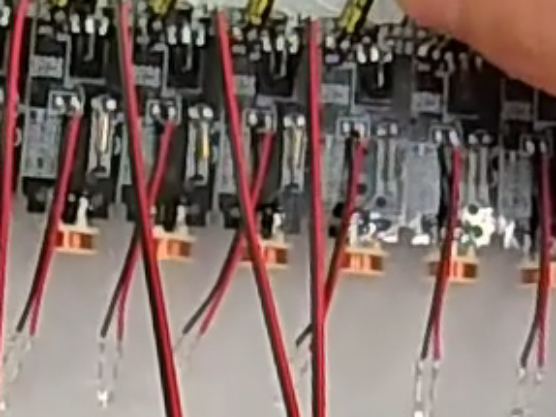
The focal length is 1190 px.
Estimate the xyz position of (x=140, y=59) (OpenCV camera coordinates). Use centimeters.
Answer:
(-2.2, -2.4, 19.3)

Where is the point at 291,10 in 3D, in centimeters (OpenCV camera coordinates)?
(0.2, -3.3, 19.8)

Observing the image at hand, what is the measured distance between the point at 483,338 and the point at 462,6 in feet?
0.19

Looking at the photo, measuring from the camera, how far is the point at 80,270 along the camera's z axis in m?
0.19

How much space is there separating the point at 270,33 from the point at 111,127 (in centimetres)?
3.0

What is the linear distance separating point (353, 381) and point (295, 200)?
0.03 m

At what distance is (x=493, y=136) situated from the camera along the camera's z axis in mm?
202

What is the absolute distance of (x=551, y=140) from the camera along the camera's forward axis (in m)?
0.20

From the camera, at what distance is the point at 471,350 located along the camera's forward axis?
8.01 inches

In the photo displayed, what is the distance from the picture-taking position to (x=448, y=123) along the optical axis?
20.0cm

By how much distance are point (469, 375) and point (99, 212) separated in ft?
0.22

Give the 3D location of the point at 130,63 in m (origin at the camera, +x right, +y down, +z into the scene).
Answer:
(-0.024, -0.024, 0.192)

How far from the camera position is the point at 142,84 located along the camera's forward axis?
0.19 meters

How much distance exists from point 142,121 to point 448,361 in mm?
66

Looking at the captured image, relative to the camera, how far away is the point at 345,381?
0.20 meters

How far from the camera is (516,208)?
0.20m

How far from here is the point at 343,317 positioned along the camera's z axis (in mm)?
202
